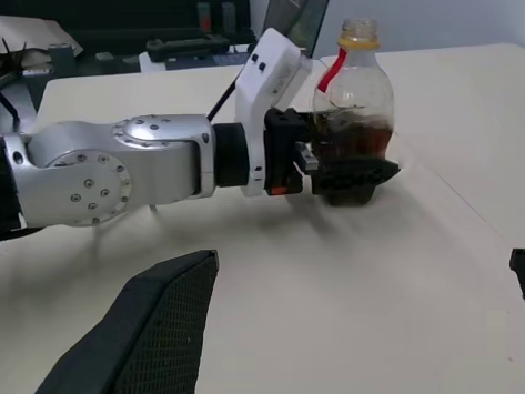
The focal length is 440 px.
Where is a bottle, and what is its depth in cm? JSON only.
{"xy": [353, 99], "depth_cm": 34.8}
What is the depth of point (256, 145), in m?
0.304
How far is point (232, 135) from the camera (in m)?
0.311
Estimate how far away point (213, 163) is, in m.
0.308
